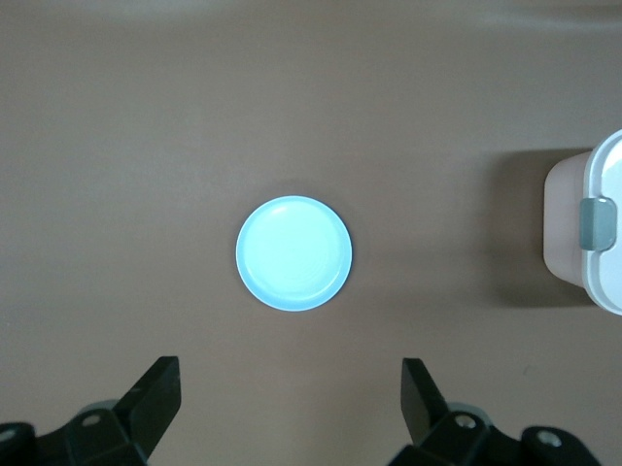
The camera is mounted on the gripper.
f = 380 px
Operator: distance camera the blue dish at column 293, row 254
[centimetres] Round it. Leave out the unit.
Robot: 62
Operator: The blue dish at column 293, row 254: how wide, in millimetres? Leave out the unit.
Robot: 188
